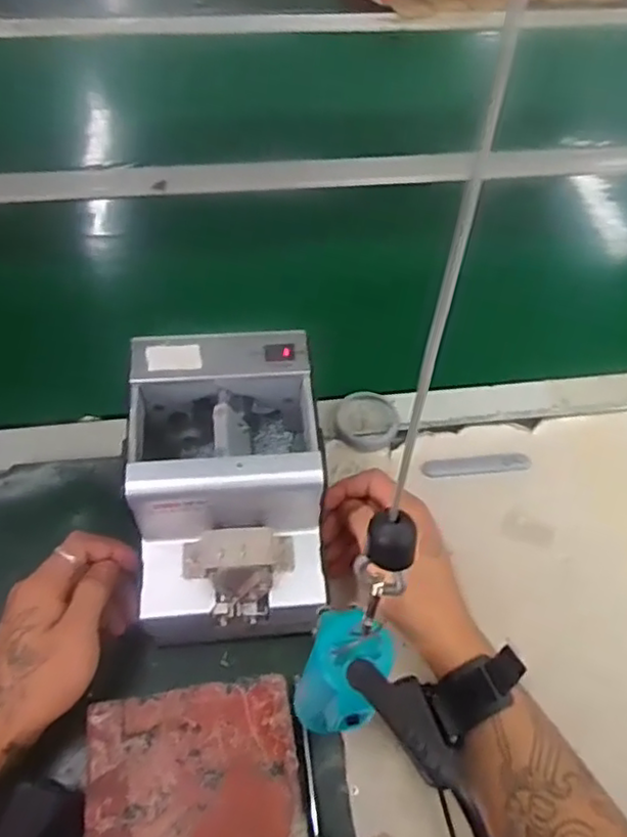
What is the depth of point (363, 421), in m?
0.611
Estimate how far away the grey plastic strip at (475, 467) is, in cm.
59.7
